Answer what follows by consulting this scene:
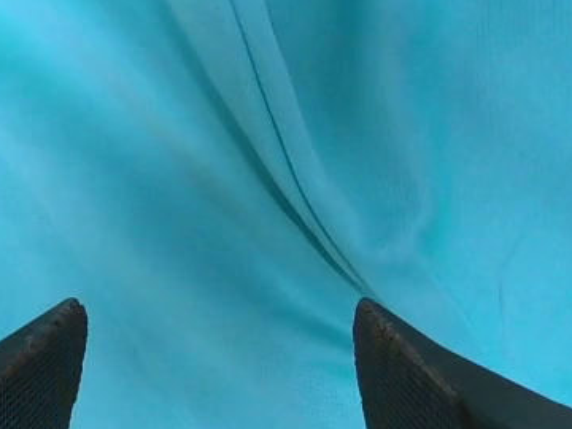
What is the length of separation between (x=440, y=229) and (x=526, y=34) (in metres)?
0.06

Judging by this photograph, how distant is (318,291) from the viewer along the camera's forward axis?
211mm

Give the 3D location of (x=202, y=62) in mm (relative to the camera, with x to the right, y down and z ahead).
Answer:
(-26, -47, 194)

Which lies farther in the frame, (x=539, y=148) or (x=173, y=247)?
(x=173, y=247)

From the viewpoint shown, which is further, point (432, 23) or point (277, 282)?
point (277, 282)

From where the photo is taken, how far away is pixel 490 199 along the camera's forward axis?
7.74 inches

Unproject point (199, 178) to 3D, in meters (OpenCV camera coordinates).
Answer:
(-0.029, -0.012, 0.204)

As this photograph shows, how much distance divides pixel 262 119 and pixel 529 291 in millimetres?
99

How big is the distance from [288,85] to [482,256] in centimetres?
8.1

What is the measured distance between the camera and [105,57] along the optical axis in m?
0.20

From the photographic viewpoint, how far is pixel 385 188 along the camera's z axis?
0.20 metres

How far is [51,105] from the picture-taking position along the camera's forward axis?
204 mm

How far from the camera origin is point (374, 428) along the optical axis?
0.13 m

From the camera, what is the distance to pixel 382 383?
4.86 inches

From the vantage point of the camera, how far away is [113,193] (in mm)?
209

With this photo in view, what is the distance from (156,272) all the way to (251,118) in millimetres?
64

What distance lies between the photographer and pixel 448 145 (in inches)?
7.63

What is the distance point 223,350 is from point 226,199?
0.182ft

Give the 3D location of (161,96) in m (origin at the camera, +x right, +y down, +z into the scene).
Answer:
(-0.040, -0.038, 0.199)

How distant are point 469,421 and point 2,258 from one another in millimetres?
190

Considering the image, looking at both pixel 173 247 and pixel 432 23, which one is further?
pixel 173 247
